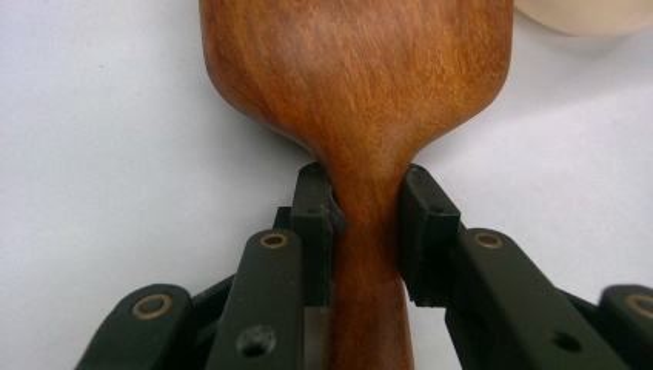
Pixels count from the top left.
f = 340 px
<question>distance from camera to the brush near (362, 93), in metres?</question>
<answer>0.073 metres</answer>
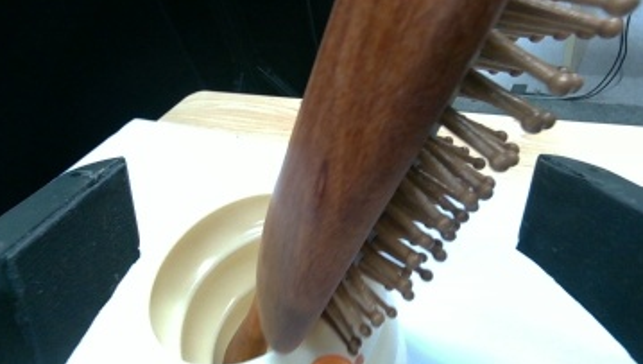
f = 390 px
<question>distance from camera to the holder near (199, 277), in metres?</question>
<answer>0.174 metres</answer>
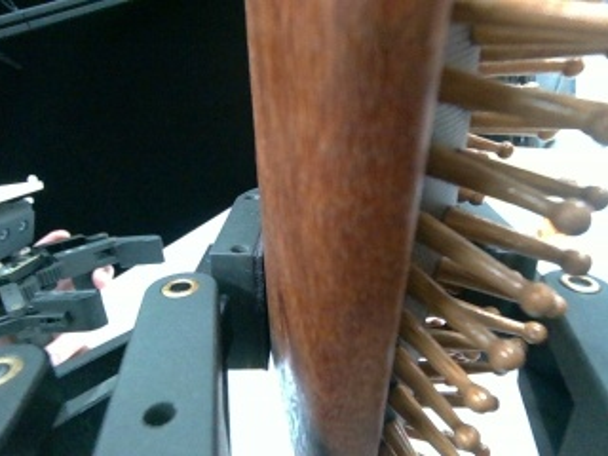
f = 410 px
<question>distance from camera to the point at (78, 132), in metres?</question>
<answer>1.070 metres</answer>
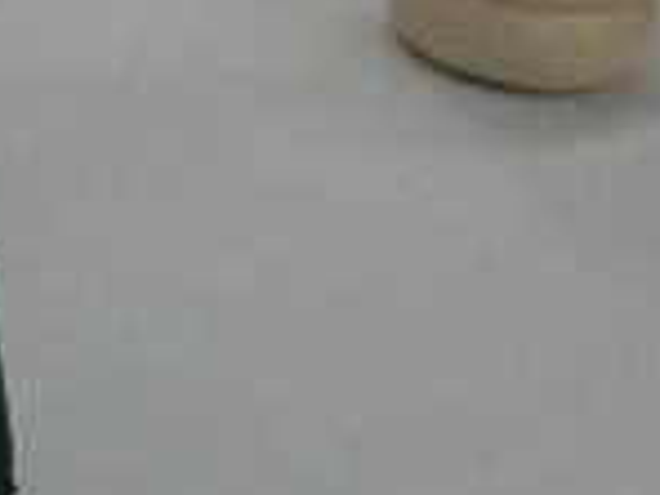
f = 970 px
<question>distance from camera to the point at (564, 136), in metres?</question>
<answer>0.329 metres</answer>
